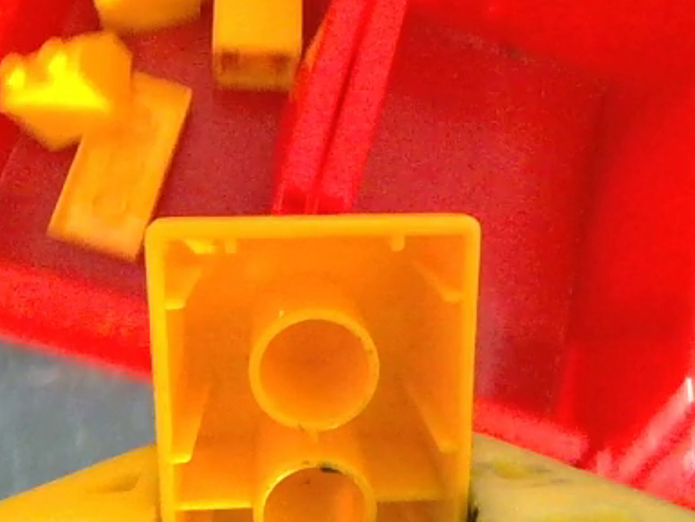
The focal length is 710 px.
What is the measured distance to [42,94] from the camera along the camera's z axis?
223mm

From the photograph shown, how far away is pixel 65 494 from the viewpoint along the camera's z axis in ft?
0.251

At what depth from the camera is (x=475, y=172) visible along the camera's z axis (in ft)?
0.935

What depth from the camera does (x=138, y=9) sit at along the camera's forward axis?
0.835 feet

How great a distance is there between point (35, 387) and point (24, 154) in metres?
0.085

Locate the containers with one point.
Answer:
(367, 31)

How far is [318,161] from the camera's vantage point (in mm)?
194

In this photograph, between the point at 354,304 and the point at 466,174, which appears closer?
the point at 354,304

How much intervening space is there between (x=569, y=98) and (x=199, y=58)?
0.154m

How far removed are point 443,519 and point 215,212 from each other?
0.200 m

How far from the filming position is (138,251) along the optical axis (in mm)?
248

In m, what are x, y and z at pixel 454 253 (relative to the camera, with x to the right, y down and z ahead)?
(0.011, -0.001, 0.074)

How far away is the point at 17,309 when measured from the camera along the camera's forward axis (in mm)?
214

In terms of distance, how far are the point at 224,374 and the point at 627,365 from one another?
0.184 metres

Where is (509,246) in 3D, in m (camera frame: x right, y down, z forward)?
(0.063, -0.006, 0.281)

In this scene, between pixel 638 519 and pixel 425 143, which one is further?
pixel 425 143

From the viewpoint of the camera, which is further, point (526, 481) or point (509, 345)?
point (509, 345)

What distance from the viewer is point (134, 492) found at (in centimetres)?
7.7

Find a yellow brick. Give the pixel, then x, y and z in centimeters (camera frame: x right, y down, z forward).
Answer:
[316, 409], at (-0.3, 1.5, 7.6)
